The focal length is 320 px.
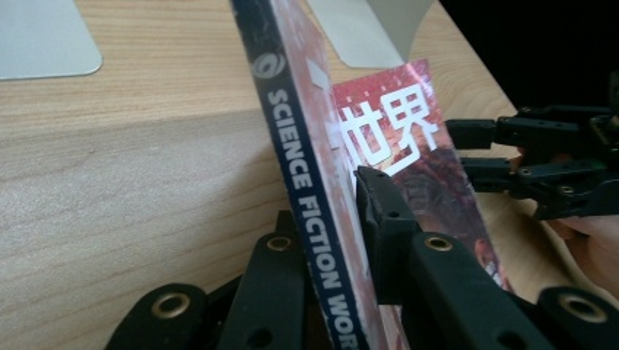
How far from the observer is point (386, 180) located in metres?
0.099

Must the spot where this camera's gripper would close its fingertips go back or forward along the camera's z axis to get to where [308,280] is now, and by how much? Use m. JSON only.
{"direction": "back", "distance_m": 0.046}

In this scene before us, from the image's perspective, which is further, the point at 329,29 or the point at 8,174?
the point at 329,29

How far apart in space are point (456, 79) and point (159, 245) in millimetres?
340

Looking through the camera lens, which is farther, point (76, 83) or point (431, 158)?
point (431, 158)

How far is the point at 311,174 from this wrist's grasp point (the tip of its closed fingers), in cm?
5.8

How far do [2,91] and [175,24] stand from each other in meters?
0.083

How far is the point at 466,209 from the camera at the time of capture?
186mm

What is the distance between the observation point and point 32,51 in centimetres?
12.0

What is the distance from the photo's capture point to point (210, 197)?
0.436ft

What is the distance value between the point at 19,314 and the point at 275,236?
0.076m

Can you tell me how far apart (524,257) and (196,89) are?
0.271 meters

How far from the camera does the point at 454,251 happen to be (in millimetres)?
70

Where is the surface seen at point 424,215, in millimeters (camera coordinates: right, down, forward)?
(61, 21, 169)

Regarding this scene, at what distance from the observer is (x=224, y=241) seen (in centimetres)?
12.8

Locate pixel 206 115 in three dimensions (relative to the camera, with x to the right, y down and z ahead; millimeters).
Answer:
(-49, -28, 150)

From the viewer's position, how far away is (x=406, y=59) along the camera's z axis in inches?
11.18

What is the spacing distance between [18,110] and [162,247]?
6.9cm

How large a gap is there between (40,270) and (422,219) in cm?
15.8

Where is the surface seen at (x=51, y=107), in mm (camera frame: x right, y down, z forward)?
(-95, -25, 115)

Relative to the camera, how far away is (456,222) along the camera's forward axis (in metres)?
0.180

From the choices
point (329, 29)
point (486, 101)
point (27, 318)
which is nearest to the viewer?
point (27, 318)

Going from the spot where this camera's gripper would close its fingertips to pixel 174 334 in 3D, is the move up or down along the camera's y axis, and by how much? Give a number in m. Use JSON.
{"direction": "down", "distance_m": 0.019}

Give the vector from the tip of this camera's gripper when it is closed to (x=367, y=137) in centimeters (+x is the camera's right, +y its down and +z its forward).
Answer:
(1.9, -2.6, 4.4)

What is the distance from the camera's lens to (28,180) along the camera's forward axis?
0.102 meters

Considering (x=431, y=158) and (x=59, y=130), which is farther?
(x=431, y=158)

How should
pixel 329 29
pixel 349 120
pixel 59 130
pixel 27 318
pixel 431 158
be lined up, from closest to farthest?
pixel 27 318, pixel 59 130, pixel 349 120, pixel 431 158, pixel 329 29
